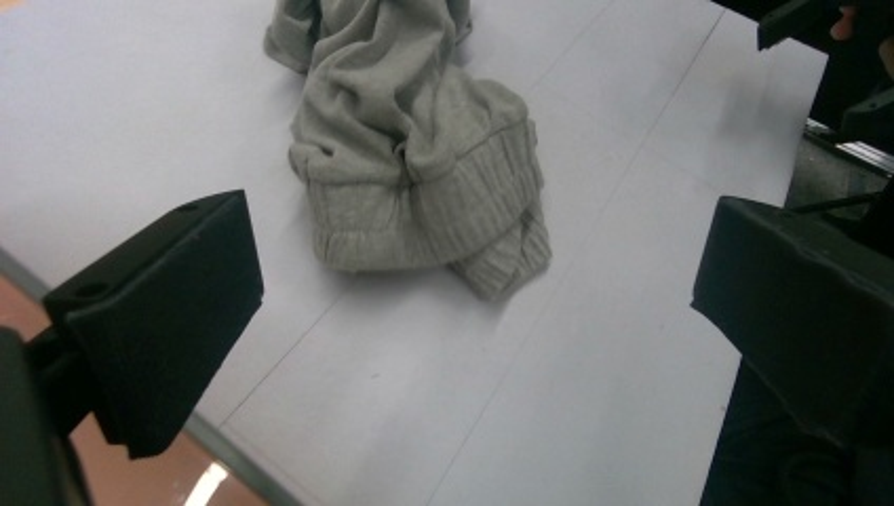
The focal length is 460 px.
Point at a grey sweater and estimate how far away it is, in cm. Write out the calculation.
Pixel: (416, 159)
Endpoints: (294, 171), (530, 118)
Size in the image = sqrt((530 - 294)^2 + (171 - 118)^2) = 242 px
Real size: about 11.5 cm
Depth = focal length * real size / size in the image = 460 * 11.5 / 242 = 21.9 cm
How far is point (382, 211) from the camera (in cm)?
21.7
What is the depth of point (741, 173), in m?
0.341
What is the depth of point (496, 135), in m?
0.217
